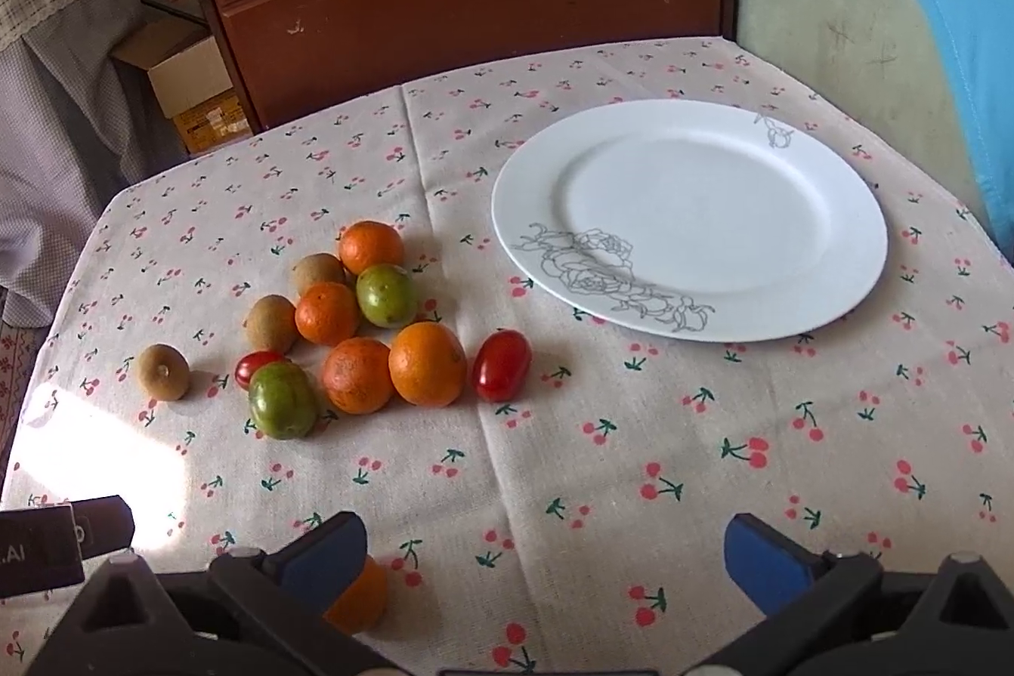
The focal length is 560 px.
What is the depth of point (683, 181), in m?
0.29
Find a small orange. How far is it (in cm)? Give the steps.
Pixel: (426, 353)
Edges: (428, 321), (428, 406)
Size in pixels = 406 - 321 = 85 px
Physical size ≈ 3.2 cm
Distance from the camera = focal length × physical size / size in pixels = 560 × 3.2 / 85 = 21.1 cm
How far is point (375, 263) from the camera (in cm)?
25.1
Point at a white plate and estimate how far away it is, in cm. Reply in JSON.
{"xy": [666, 217], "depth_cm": 27.0}
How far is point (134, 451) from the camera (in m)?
0.22
